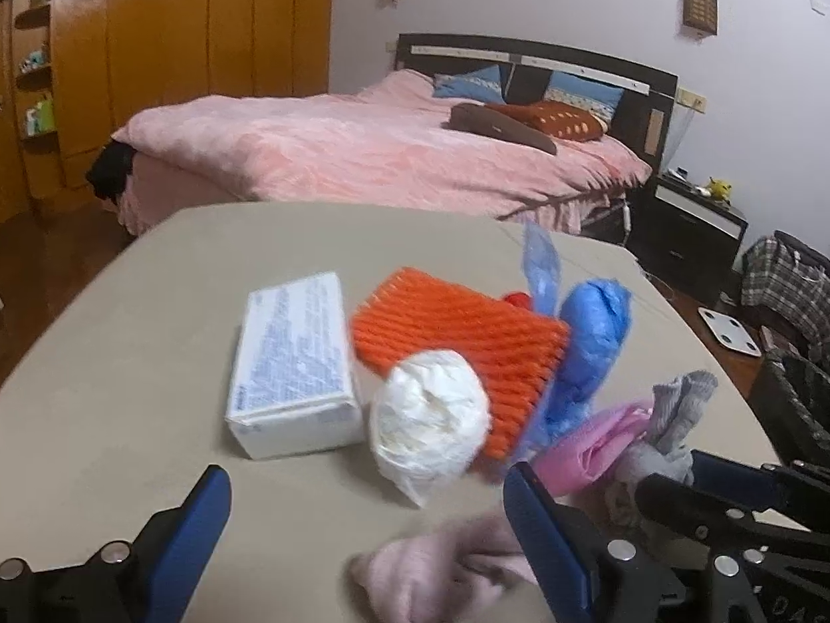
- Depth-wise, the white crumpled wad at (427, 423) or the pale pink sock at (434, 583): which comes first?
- I'd say the pale pink sock.
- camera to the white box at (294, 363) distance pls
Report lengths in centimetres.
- 18.4 centimetres.
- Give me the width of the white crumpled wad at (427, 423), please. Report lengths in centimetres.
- The white crumpled wad at (427, 423): about 5.3 centimetres.
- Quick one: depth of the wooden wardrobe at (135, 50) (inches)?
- 71.9 inches from the camera.
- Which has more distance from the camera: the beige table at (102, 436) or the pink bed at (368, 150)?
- It would be the pink bed.
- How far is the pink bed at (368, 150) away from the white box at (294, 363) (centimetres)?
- About 57.8 centimetres, straight-line.
